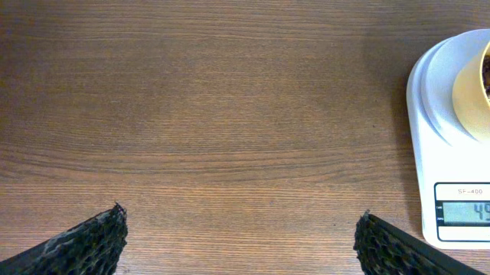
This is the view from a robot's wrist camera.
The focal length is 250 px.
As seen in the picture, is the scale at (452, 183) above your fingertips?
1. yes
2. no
1
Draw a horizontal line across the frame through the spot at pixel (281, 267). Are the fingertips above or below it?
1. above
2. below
1
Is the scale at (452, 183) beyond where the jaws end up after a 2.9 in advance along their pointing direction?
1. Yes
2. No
1
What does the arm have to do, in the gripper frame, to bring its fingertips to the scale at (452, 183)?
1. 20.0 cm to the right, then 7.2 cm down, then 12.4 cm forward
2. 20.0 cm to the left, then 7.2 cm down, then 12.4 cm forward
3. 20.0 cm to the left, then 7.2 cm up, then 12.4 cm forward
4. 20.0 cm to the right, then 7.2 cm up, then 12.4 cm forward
1
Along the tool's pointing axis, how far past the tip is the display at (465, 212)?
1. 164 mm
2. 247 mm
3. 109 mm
3
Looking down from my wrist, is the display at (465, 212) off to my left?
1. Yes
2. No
2
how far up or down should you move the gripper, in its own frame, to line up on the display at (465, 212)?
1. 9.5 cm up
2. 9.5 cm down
2
